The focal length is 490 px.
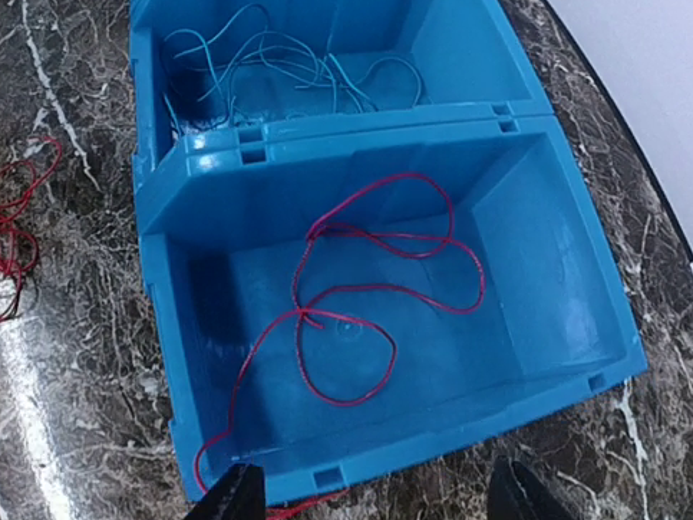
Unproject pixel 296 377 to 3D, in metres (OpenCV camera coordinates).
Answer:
(-0.031, 0.072, 0.297)

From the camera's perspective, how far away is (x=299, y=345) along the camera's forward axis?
302mm

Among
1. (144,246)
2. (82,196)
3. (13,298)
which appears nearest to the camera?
(144,246)

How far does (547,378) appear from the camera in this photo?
0.821 feet

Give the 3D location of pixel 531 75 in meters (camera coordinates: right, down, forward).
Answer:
(0.109, -0.109, 0.264)

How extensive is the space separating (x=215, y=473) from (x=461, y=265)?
21.1 cm

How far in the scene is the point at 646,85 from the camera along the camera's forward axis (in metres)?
0.41

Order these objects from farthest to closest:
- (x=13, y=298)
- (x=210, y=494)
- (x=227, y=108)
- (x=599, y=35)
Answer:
(x=599, y=35)
(x=227, y=108)
(x=13, y=298)
(x=210, y=494)

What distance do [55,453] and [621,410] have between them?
15.85 inches

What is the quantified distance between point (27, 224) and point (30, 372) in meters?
0.10

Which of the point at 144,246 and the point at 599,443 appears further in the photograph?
the point at 599,443

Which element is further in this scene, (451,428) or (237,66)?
(237,66)

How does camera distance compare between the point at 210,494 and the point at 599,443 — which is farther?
the point at 599,443

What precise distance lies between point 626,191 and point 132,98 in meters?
0.43

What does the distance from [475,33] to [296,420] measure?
274 mm

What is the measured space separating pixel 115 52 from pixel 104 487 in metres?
0.32

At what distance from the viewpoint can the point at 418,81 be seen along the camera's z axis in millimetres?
376

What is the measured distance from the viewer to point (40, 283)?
0.28 m

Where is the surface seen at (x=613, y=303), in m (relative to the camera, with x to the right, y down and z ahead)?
(0.137, 0.024, 0.227)

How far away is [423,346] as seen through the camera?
1.039 ft

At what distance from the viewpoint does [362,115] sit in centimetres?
23.2

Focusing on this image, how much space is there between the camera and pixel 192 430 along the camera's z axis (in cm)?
22.8

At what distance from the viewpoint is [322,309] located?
0.31m
